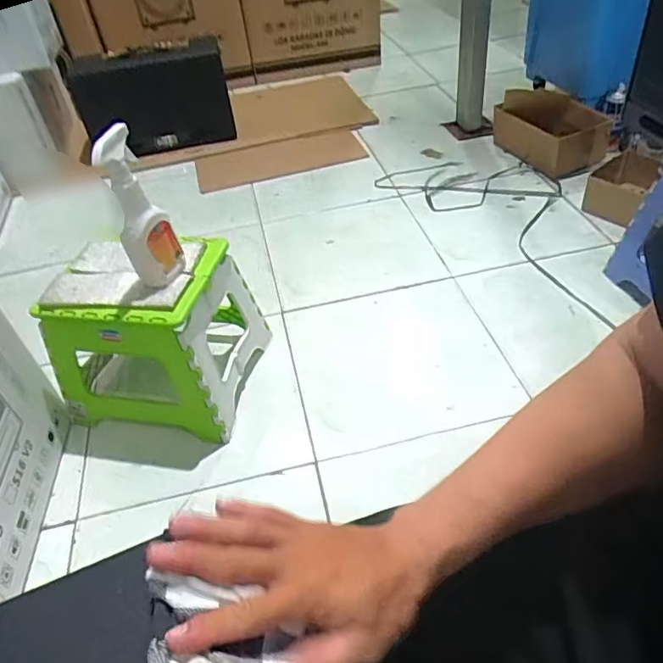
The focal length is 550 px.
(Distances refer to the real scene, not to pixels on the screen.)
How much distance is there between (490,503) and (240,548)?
0.165 meters

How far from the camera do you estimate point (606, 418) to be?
1.173ft

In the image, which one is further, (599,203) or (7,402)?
(599,203)

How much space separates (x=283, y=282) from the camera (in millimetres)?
1246

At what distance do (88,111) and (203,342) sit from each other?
4.681 feet

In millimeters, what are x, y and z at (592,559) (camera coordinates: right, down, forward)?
(179, 156, 375)

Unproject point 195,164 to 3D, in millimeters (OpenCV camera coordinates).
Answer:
(-450, -553, 1802)

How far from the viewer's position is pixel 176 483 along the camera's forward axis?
91.7cm

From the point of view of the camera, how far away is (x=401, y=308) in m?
1.206

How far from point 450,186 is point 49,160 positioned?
4.038 feet

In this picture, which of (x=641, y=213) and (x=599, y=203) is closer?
(x=641, y=213)

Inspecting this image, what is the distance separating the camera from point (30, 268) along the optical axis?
1394 millimetres

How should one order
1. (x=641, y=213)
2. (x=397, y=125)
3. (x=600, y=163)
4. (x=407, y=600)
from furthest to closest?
1. (x=397, y=125)
2. (x=600, y=163)
3. (x=641, y=213)
4. (x=407, y=600)

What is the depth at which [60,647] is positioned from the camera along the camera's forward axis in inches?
13.62

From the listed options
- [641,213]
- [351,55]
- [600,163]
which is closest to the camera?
[641,213]

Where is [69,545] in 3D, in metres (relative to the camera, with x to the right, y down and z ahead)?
(-0.413, 0.337, 0.859)

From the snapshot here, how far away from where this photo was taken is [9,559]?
78.8 cm

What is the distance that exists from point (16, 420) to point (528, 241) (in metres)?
1.122

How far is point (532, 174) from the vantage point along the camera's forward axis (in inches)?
61.16

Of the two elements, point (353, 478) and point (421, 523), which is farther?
point (353, 478)

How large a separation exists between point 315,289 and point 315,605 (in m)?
0.945

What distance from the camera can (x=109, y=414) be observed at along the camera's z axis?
3.260 feet

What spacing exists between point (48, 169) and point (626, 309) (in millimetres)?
1661
